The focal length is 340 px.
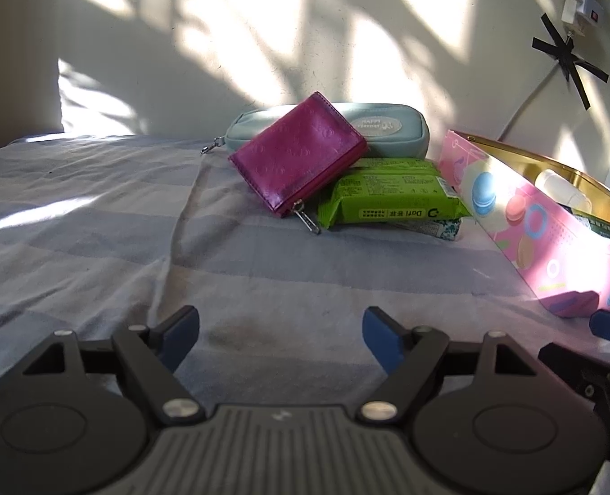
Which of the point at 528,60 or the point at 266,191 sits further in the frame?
the point at 528,60

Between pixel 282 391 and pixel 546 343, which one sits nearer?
pixel 282 391

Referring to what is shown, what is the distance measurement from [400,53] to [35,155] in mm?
520

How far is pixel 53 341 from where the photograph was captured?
74mm

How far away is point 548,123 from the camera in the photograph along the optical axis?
1.485 ft

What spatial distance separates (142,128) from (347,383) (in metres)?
0.455

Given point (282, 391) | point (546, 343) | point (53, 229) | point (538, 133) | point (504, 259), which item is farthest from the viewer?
point (538, 133)

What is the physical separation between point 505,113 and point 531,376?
1.727 ft

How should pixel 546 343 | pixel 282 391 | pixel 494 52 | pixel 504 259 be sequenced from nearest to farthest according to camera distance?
1. pixel 282 391
2. pixel 546 343
3. pixel 504 259
4. pixel 494 52

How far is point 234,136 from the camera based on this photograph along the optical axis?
13.53 inches

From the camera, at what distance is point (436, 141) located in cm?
47.4

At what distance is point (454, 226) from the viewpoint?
0.887ft

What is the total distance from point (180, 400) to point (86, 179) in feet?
1.041

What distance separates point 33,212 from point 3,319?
0.442 feet

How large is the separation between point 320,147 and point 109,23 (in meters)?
0.374

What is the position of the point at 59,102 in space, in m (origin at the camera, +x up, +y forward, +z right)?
(0.228, 0.388, -0.383)

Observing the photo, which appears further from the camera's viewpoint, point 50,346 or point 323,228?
point 323,228

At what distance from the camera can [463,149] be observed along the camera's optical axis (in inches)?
14.32

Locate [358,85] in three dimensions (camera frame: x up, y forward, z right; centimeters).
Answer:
(22.3, 42.3, 7.7)

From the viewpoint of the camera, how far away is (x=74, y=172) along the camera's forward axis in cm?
29.7

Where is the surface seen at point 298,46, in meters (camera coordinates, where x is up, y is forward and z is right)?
(0.266, 0.388, -0.004)

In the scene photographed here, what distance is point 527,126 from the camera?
457mm

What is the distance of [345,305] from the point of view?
0.642 ft
